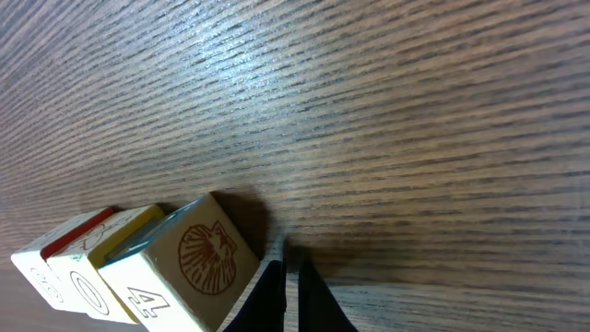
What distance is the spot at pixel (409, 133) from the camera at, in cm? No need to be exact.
Looks like 7 cm.

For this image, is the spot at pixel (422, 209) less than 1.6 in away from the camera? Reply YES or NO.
NO

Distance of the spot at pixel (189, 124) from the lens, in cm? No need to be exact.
I'd estimate 9 cm.

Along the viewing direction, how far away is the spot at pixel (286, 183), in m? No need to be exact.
Maybe 0.09 m.

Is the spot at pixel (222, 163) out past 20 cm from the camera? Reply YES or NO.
NO

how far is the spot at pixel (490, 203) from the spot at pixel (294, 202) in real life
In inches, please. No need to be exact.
Around 2 in, point to point.

